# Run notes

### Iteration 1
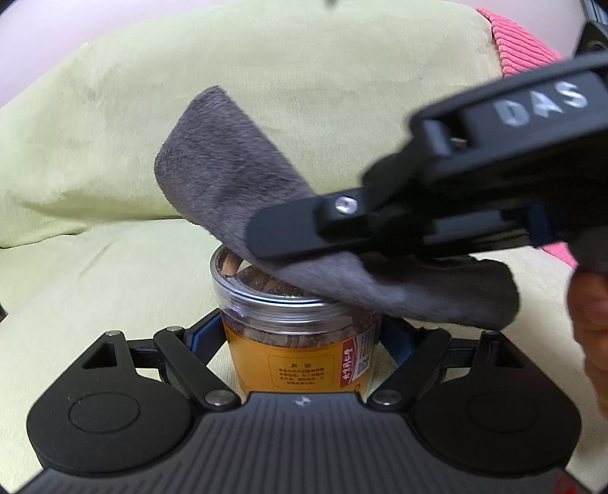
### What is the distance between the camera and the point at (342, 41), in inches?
Approximately 12.8 inches

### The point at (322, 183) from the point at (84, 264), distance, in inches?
Approximately 13.9 inches


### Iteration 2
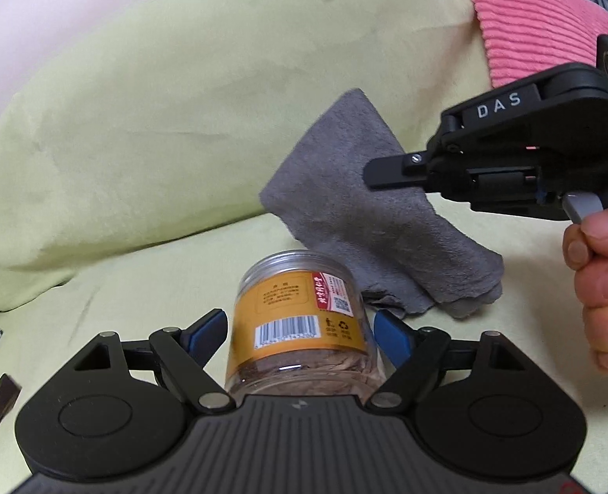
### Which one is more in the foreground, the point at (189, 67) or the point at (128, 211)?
The point at (189, 67)

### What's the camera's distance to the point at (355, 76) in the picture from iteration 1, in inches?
Approximately 13.5 inches

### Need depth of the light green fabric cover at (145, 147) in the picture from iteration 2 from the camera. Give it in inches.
Approximately 13.6 inches

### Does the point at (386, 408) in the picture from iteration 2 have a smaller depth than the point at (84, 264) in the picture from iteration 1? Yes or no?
Yes

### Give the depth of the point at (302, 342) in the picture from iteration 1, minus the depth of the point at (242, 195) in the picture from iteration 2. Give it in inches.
-12.1 inches

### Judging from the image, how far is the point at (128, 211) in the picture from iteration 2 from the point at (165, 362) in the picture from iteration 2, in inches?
Approximately 15.0 inches

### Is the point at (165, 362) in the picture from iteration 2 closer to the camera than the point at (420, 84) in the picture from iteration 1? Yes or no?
Yes

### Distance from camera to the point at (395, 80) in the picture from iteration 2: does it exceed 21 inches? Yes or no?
No

